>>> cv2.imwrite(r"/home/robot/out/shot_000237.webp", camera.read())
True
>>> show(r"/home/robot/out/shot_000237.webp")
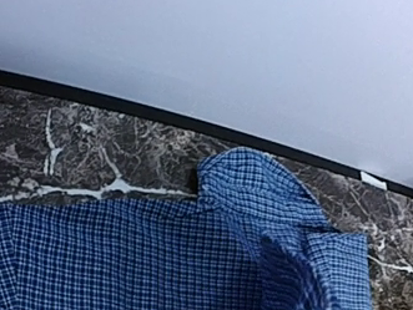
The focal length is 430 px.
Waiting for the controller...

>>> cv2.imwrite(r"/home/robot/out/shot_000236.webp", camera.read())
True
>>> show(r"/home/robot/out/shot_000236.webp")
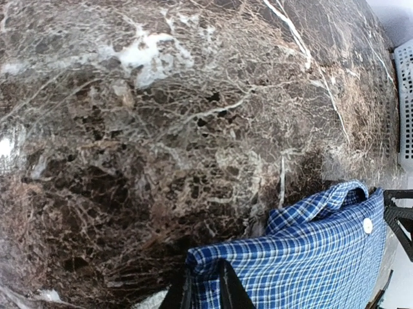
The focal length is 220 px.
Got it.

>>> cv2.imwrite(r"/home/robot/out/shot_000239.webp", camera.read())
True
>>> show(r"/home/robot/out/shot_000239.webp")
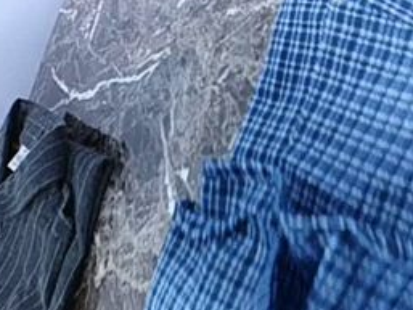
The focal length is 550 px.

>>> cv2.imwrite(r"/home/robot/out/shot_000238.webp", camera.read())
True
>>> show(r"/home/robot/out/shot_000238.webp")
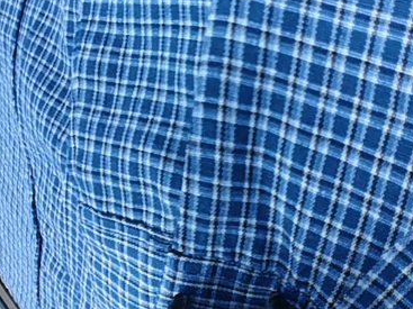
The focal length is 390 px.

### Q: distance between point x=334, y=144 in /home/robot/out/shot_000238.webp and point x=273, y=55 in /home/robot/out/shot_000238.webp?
2.4 centimeters

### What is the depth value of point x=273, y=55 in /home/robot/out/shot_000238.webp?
8.3 centimeters

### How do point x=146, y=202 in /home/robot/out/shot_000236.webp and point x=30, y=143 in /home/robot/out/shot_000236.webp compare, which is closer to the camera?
point x=30, y=143 in /home/robot/out/shot_000236.webp

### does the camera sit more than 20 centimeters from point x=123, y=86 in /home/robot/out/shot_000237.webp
yes

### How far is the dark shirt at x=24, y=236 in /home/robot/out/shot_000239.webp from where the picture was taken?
39.7 centimeters

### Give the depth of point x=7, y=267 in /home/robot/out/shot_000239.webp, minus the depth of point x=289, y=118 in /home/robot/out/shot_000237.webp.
-12.5 centimeters

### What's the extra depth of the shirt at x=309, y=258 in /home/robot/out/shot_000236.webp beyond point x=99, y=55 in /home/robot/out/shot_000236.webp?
2.7 centimeters

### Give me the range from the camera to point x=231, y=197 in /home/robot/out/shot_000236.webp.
10.8 centimeters

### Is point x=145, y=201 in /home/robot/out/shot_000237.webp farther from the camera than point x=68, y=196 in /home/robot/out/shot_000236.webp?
yes

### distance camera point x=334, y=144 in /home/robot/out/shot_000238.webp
8.0 centimeters

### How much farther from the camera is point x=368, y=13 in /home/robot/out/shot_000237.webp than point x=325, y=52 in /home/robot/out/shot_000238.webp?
31.4 centimeters

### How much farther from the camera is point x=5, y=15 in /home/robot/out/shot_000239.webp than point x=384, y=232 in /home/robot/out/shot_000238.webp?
52.3 centimeters

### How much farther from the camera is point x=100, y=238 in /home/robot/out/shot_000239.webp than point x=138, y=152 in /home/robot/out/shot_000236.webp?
26.9 centimeters

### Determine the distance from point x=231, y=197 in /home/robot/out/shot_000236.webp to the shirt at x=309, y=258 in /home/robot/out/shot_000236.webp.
5.7 centimeters

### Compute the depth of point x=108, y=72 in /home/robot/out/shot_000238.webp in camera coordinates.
12.0 centimeters

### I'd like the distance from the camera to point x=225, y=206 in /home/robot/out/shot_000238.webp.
9.9 centimeters

